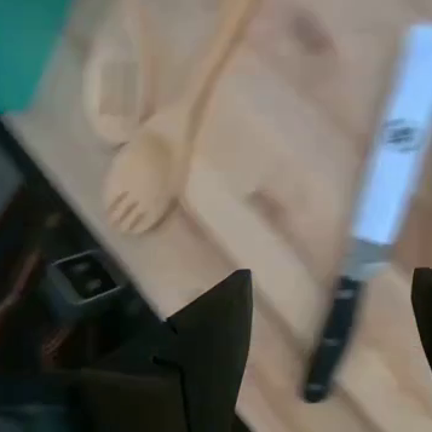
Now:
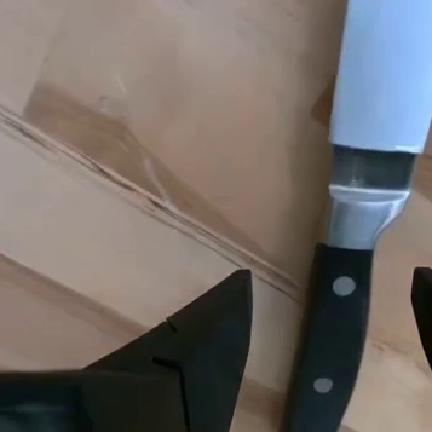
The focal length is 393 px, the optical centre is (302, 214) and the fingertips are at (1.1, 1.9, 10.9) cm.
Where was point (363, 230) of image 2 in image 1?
[358, 273]
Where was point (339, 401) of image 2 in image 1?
[337, 351]
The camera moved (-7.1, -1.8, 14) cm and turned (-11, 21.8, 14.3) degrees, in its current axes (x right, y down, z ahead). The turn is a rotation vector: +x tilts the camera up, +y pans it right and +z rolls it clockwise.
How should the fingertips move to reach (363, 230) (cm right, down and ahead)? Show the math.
Match in image 1: (358, 273)
Lens distortion: small
With the camera's turn undone = (358, 273) rotated by (11, -21.8, -14.3) degrees = (211, 201)
Parallax in x = 211 - 363 = -152 px
Pixels from centre = 211 - 302 = -91 px
Depth = (focal length × move right - pixels from centre × move ahead) / parallax = (393 × (-7.1) - (-91) × 14) / (-152) = (-2790.3 - (-1274)) / (-152) = -1516.3 / (-152) = 10.0 cm
Right of the camera = (x - centre x) × depth / focal length = (363 - 302) × 10.0 / 393 = 1.6 cm
Down from the camera = (y - centre y) × depth / focal length = (230 - 214) × 10.0 / 393 = 0.4 cm
Offset = (right, down, depth) - fingertips = (1.6, 0.4, 10.0) - (1.1, 1.9, 10.9) = (0.5, -1.5, -0.9) cm
Between the fingers? maybe
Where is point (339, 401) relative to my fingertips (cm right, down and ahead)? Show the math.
Match in image 1: (337, 351)
Lens distortion: small
With the camera's turn undone = (337, 351) rotated by (11, -21.8, -14.3) degrees = (211, 279)
Parallax in x = 211 - 339 = -128 px
Pixels from centre = 211 - 302 = -91 px
Depth = (focal length × move right - pixels from centre × move ahead) / parallax = (393 × (-7.1) - (-91) × 14) / (-128) = (-2790.3 - (-1274)) / (-128) = -1516.3 / (-128) = 11.8 cm
Right of the camera = (x - centre x) × depth / focal length = (339 - 302) × 11.8 / 393 = 1.1 cm
Down from the camera = (y - centre y) × depth / focal length = (401 - 214) × 11.8 / 393 = 5.6 cm
Offset = (right, down, depth) - fingertips = (1.1, 5.6, 11.8) - (1.1, 1.9, 10.9) = (0.0, 3.7, 0.9) cm
Between the fingers? no
